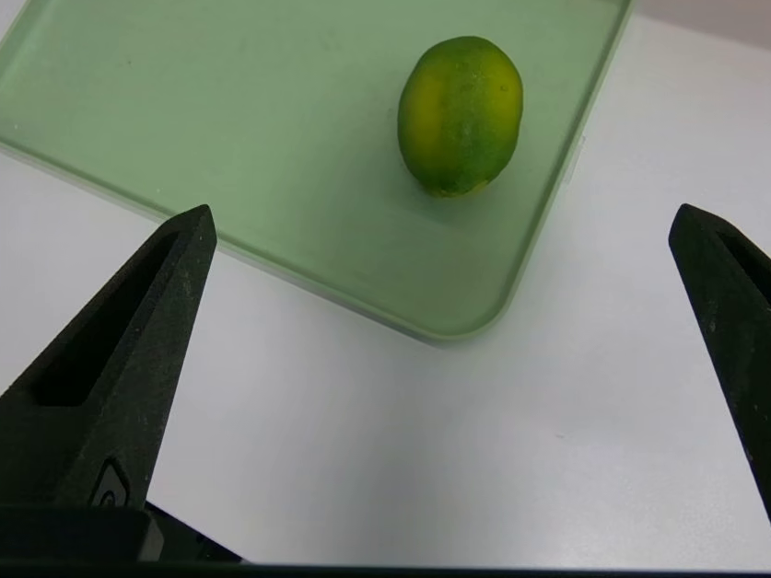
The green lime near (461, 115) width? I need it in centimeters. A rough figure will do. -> about 6 cm
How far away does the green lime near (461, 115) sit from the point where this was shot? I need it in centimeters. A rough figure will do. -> about 28 cm
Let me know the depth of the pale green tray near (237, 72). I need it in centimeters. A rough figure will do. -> about 38 cm
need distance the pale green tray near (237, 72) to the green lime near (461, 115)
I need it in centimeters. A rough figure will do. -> about 17 cm
